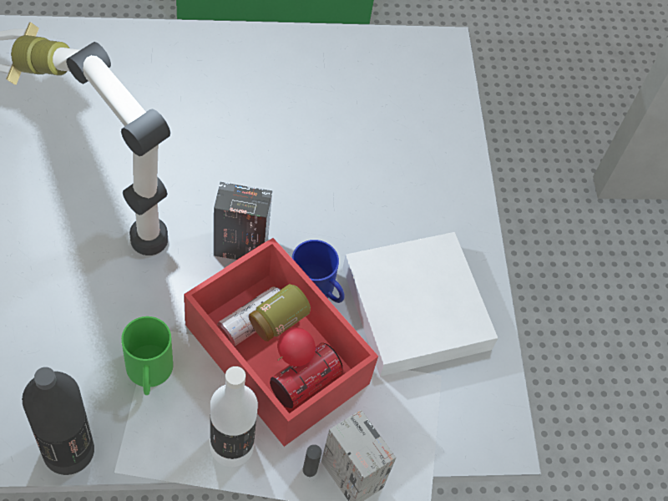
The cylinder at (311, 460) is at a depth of 1.78 metres.
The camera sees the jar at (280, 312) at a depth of 1.85 metres.
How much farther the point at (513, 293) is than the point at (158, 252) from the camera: 1.07 metres.
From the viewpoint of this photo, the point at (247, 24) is 2.37 metres away.
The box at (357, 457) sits 1.71 metres from the camera.
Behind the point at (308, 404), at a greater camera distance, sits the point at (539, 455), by 1.07 metres.
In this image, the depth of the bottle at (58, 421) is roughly 1.61 metres.
